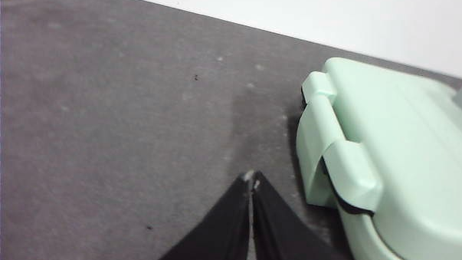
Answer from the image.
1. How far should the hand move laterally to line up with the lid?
11.2 cm right.
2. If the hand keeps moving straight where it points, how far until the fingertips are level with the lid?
About 11.4 cm.
